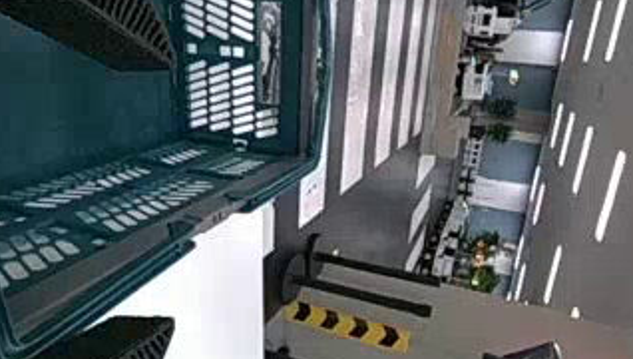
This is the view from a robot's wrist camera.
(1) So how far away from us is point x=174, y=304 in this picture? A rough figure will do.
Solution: around 50 cm
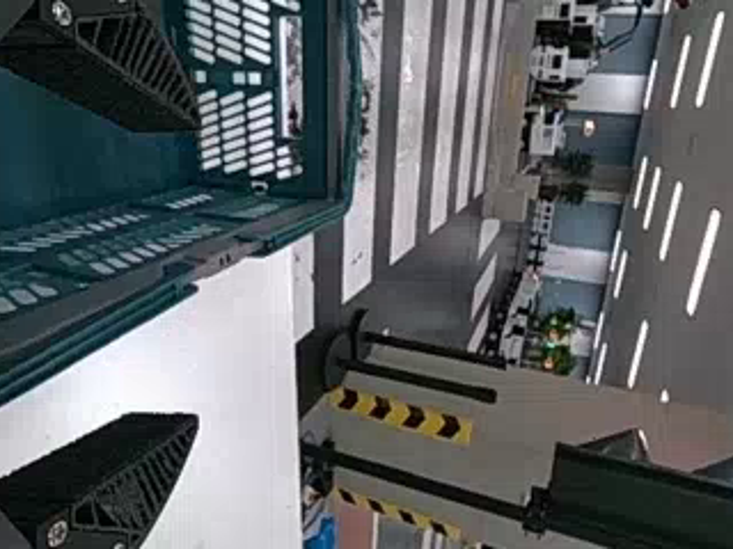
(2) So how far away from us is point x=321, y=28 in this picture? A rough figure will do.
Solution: around 36 cm
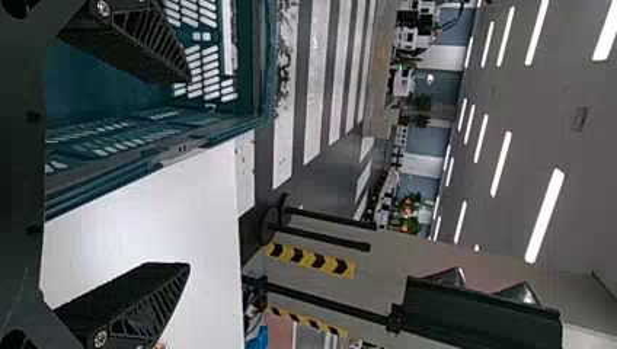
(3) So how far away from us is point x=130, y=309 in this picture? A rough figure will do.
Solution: around 19 cm
